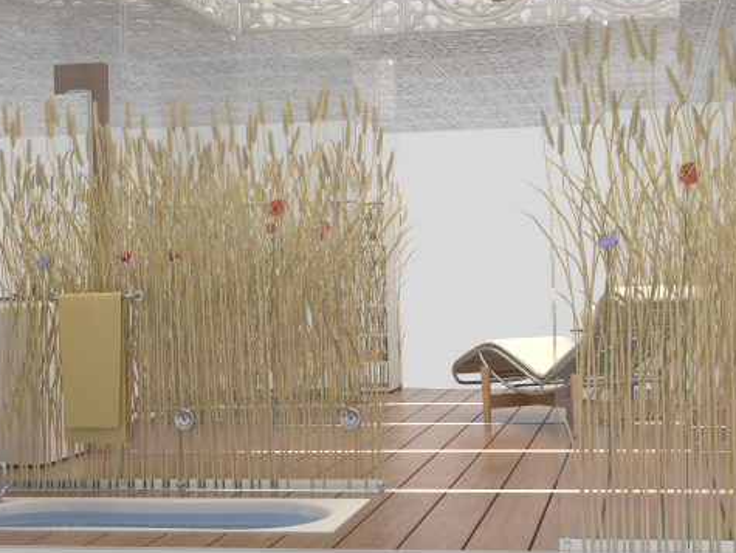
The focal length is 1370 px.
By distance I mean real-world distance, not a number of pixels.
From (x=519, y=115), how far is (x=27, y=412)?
11364mm

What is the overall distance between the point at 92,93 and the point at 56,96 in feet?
0.54

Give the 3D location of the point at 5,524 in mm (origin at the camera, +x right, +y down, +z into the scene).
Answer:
(-1439, 983, 5529)

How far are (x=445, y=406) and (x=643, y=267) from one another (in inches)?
201

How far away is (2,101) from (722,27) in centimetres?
330

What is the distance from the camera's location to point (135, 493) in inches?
234

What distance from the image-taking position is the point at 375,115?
5.80 metres

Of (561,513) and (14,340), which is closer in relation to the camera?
(561,513)

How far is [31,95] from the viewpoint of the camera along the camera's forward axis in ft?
20.0

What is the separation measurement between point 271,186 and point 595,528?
2.22 m

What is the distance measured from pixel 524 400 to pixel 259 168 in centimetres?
312

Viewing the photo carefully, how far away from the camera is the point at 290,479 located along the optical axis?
5873mm

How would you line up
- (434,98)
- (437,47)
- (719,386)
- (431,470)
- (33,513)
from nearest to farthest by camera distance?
(719,386)
(33,513)
(431,470)
(437,47)
(434,98)

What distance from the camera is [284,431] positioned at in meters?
5.87

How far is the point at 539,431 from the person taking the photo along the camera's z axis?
7.79 meters

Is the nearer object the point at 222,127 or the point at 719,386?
the point at 719,386

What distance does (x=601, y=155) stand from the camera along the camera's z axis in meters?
4.37

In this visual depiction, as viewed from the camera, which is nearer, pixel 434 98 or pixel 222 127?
pixel 222 127

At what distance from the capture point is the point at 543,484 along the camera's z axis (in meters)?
5.89

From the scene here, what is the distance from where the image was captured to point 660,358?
4.34 m

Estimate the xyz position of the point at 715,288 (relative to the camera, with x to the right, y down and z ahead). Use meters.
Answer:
(1.09, 0.04, 4.30)

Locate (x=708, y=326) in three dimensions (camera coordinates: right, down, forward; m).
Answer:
(1.07, 0.16, 4.31)

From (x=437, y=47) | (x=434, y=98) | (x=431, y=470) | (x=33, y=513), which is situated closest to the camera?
(x=33, y=513)
